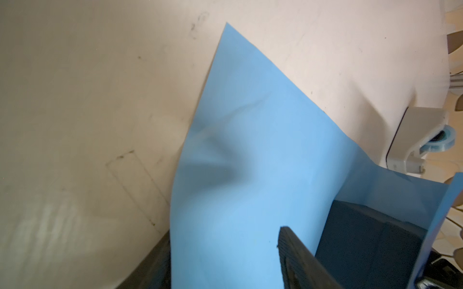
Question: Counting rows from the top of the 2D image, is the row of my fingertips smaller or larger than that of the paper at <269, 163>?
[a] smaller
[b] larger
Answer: b

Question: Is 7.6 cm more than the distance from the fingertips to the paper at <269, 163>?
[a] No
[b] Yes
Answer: b

